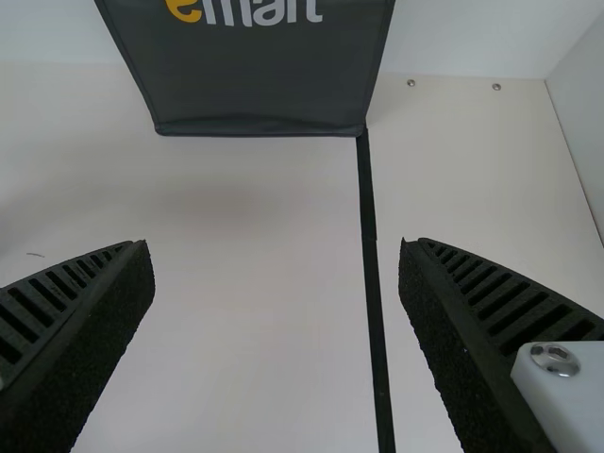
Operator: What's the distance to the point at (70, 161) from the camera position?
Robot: Around 50.0 cm.
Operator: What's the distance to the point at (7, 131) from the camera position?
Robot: Around 51.6 cm.
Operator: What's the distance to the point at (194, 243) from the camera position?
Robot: Around 45.8 cm.
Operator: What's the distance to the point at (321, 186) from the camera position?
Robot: Around 50.0 cm.
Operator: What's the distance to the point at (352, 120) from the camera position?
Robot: Around 51.7 cm.
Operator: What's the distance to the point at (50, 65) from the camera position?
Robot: Around 57.1 cm.
